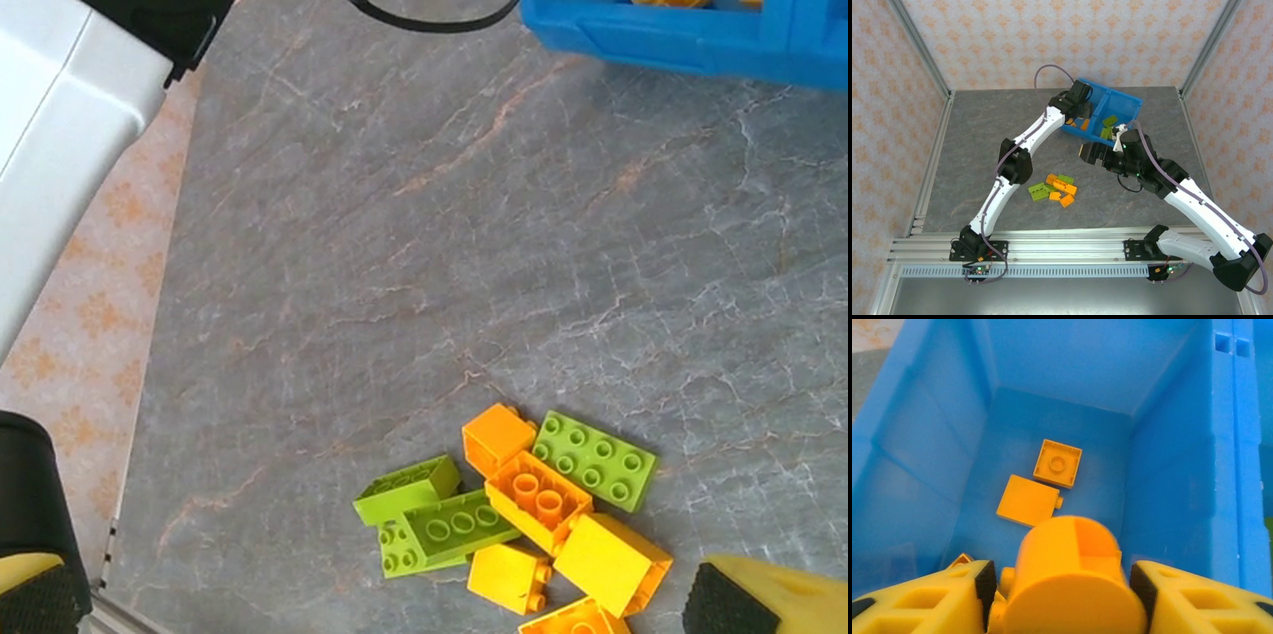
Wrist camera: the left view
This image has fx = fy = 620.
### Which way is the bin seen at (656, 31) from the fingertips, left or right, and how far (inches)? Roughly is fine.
5 inches to the right

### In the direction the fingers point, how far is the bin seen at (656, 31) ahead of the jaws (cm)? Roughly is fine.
27 centimetres

